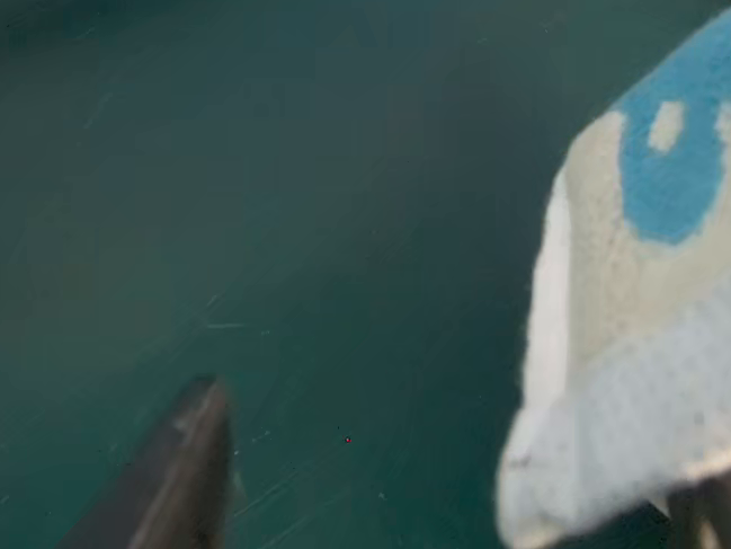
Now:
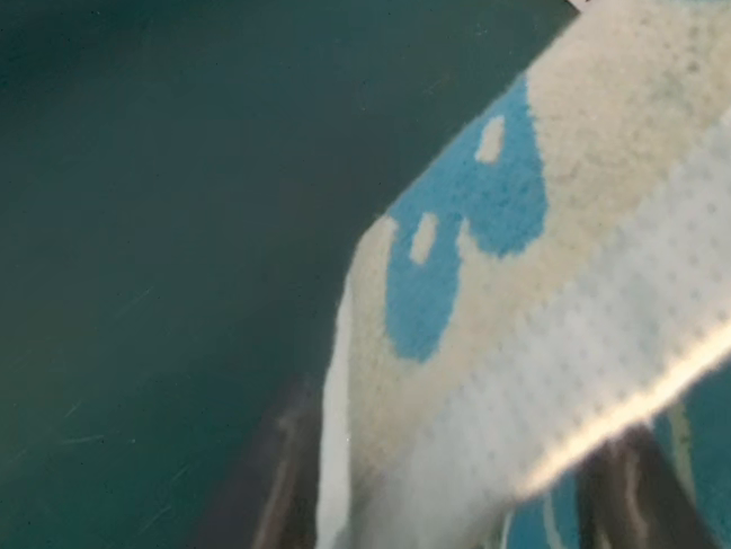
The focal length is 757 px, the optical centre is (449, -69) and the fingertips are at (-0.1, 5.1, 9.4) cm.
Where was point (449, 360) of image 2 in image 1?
[722, 241]
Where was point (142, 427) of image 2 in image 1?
[277, 320]
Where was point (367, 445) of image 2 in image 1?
[602, 318]
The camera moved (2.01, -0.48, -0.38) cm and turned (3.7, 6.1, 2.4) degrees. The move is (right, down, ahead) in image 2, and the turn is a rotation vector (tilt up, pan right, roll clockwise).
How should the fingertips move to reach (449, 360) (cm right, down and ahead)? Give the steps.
In image 1: (722, 241)
Lens distortion: small
Corrected for the turn = (722, 241) rotated by (-3.7, -6.1, -2.4) degrees = (654, 278)
Parallax in x = 654 - 449 = 205 px
Pixels from centre = 654 - 449 = 205 px
Depth = (focal length × move right - pixels from centre × move ahead) / parallax = (757 × 2.01 - 205 × (-0.38)) / 205 = (1521.57 - (-77.9)) / 205 = 1599.47 / 205 = 7.8 cm
Right of the camera ≈ 0.0 cm
Down from the camera ≈ 4.1 cm
Offset = (right, down, depth) - fingertips = (0.0, 4.1, 7.8) - (-0.1, 5.1, 9.4) = (0.1, -1.0, -1.6) cm
Is that point where the fingertips would close? maybe
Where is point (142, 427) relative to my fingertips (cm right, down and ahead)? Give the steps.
In image 1: (277, 320)
Lens distortion: small
Corrected for the turn = (277, 320) rotated by (-3.7, -6.1, -2.4) degrees = (200, 406)
Parallax in x = 200 - 142 = 58 px
Pixels from centre = 200 - 449 = -249 px
Depth = (focal length × move right - pixels from centre × move ahead) / parallax = (757 × 2.01 - (-249) × (-0.38)) / 58 = (1521.57 - 94.62) / 58 = 1426.95 / 58 = 24.6 cm
Right of the camera ≈ -10.0 cm
Down from the camera ≈ 15.0 cm
Offset = (right, down, depth) - fingertips = (-10.0, 15.0, 24.6) - (-0.1, 5.1, 9.4) = (-9.9, 9.9, 15.2) cm
Is that point where the fingertips would close? no
